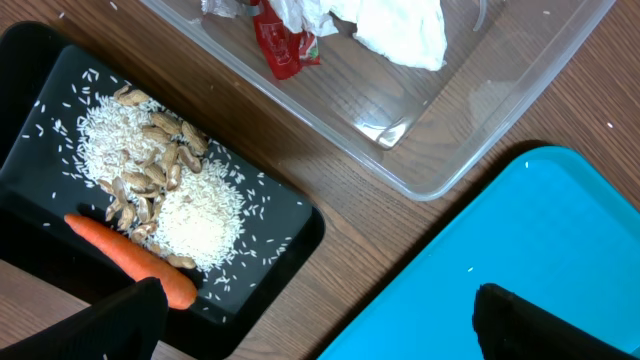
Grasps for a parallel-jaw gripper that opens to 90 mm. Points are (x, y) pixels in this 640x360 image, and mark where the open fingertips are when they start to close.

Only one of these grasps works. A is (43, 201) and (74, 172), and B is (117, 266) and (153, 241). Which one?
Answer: B

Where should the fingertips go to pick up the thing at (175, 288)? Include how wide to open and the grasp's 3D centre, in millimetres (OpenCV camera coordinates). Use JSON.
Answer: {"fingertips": [[110, 265], [134, 227]], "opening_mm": 48, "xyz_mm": [-186, 62, 300]}

